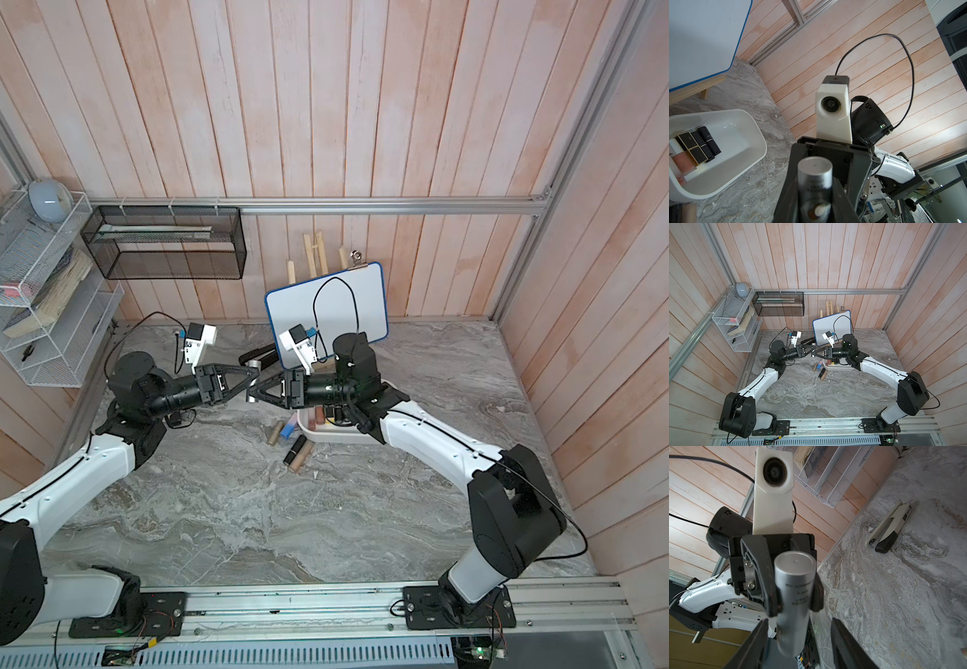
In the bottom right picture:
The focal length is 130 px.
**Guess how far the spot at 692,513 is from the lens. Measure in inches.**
17.9

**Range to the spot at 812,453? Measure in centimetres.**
40.1

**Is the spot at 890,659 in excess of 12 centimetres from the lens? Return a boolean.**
true

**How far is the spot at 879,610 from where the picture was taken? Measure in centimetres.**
34.3

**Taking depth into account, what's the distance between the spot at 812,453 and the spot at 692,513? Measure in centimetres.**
52.8

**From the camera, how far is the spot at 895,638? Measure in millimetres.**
295

